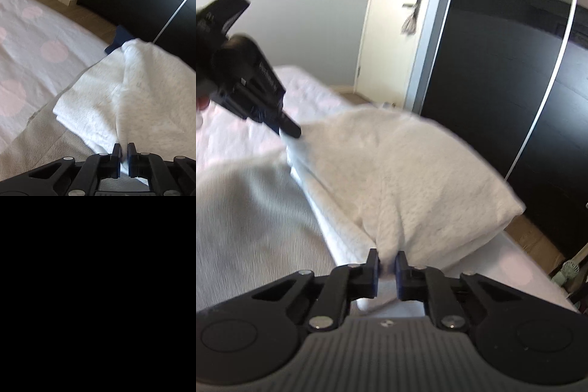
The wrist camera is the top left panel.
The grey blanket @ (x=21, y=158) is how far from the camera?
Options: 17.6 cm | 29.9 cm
17.6 cm

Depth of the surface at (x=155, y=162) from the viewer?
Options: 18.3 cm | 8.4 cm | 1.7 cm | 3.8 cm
8.4 cm

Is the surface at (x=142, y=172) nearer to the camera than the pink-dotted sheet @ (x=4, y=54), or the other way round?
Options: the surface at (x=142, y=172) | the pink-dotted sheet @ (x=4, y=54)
the surface at (x=142, y=172)

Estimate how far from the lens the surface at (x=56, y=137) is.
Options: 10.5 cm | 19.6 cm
19.6 cm

